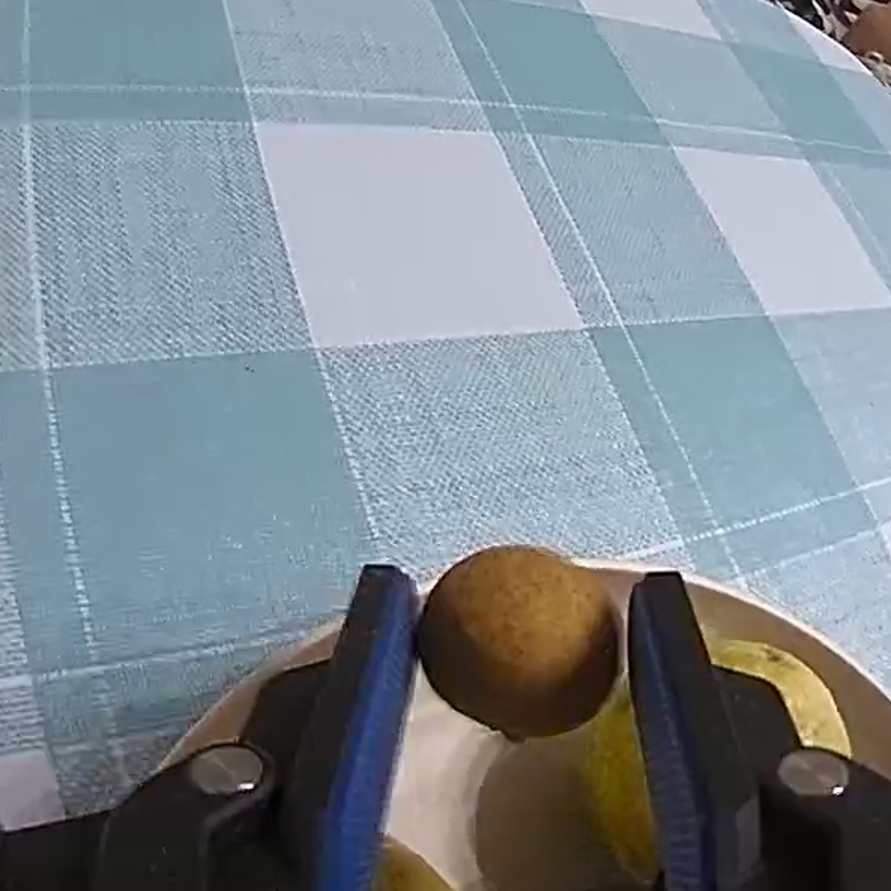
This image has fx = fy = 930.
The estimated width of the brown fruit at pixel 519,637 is 2.6 centimeters.
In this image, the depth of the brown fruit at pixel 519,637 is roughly 10.8 centimeters.
